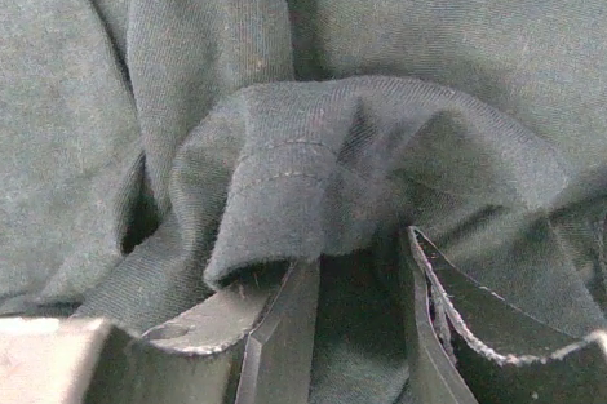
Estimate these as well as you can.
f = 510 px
Q: how far are the fingertips from the black t-shirt seen at column 492, row 13, in metres? Answer in JSON.
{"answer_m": 0.072}
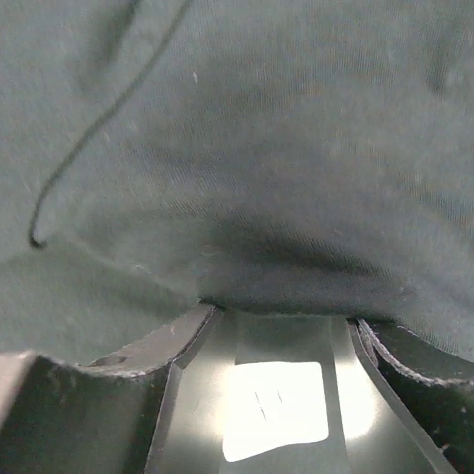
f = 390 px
Q: how far are the fingertips from the white label seen at column 274, row 409, in metres? Answer in JSON.
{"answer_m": 0.065}
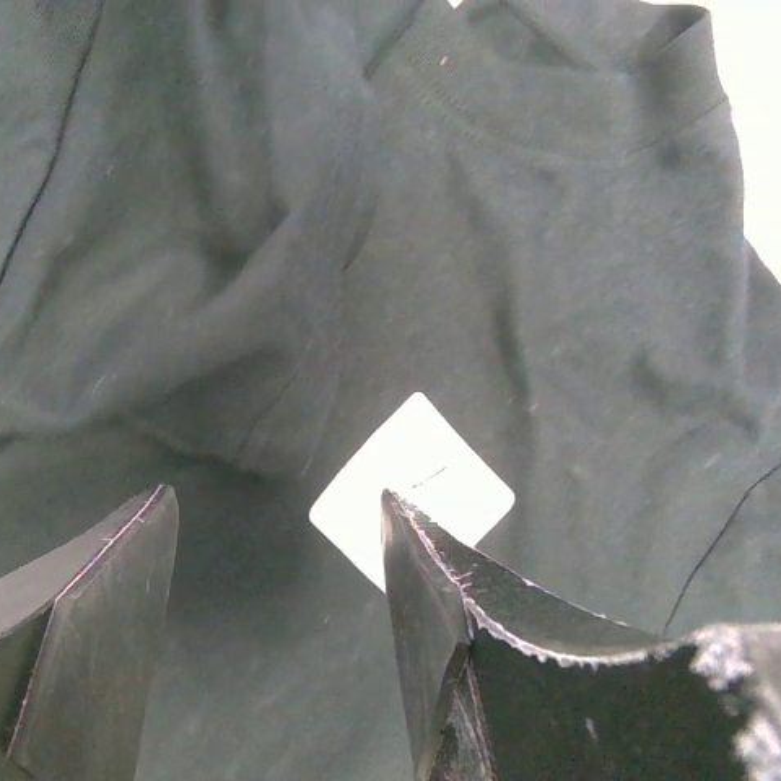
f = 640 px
Q: how far are the fingertips from the ribbed collar seen at column 545, row 100, in metres? Answer in JSON.
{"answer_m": 0.160}
